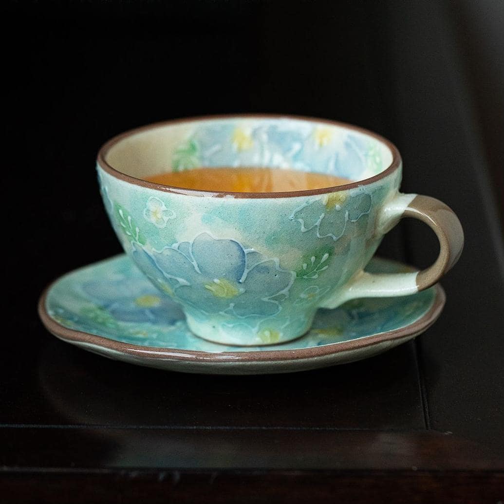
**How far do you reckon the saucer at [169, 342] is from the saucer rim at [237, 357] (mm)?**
Approximately 54 mm.

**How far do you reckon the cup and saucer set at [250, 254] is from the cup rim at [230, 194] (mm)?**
Approximately 23 mm.

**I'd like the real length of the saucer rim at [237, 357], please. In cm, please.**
Approximately 13.2 cm.

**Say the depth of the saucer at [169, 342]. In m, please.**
Approximately 0.489 m.

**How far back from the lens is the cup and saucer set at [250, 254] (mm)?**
Approximately 448 mm.

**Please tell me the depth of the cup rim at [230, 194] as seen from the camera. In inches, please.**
Approximately 17.3 in.

